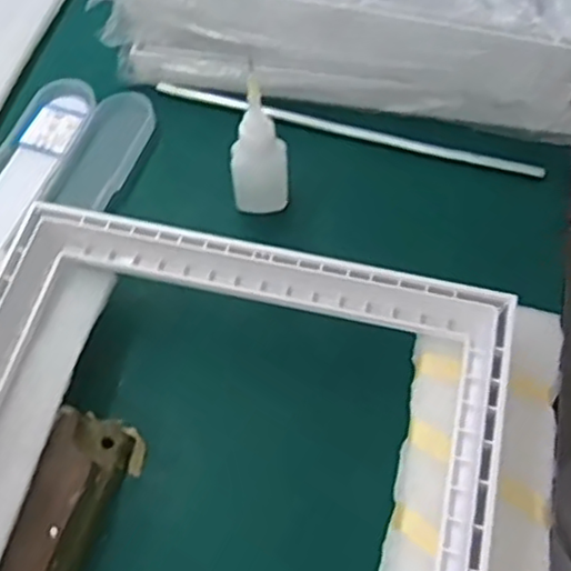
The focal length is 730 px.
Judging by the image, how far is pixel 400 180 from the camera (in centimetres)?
51.6

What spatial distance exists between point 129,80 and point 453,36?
0.23m

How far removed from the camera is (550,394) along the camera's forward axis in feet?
1.31

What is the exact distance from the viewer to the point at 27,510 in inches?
14.48

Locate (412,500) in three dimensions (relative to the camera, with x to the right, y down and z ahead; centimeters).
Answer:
(6.4, 10.9, 36.8)

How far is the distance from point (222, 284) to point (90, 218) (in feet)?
0.27

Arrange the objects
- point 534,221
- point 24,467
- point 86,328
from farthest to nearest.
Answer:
1. point 534,221
2. point 86,328
3. point 24,467

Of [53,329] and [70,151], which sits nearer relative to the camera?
[53,329]

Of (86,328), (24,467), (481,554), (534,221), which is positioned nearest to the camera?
(481,554)

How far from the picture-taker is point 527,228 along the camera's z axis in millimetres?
504

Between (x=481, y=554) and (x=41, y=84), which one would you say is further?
(x=41, y=84)

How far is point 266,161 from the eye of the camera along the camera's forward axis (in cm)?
44.8

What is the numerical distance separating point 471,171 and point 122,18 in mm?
269

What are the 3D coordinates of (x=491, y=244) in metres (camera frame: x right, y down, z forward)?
(0.142, -0.028, 0.506)

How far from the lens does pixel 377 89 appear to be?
0.51 m

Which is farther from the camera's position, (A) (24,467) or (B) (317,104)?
(B) (317,104)

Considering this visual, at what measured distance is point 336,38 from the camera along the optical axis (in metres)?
0.49

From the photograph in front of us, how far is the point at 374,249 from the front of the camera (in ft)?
1.66

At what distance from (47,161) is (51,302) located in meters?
0.14

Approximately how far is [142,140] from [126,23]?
0.09m

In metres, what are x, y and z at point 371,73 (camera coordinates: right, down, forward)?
(0.059, -0.144, 0.501)

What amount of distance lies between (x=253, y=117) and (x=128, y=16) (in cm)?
16.2

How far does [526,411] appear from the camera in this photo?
1.263ft
